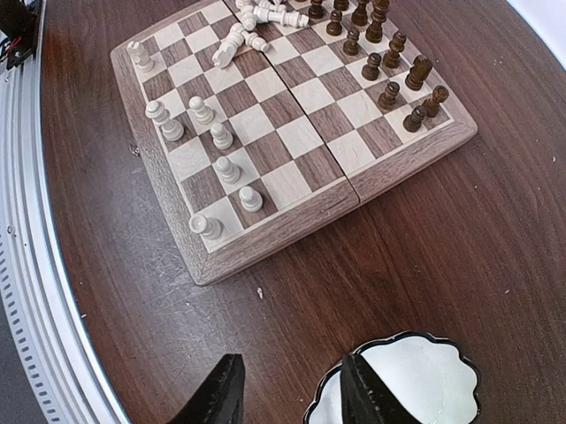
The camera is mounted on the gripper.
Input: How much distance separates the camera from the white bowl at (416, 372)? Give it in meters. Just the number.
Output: 0.192
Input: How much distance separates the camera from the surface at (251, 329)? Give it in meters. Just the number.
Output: 0.233
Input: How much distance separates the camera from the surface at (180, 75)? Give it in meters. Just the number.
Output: 0.259
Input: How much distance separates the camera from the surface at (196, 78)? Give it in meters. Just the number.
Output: 0.256
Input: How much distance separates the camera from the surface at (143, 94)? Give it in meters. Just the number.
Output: 0.257
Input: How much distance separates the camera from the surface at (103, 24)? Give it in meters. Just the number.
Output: 0.320
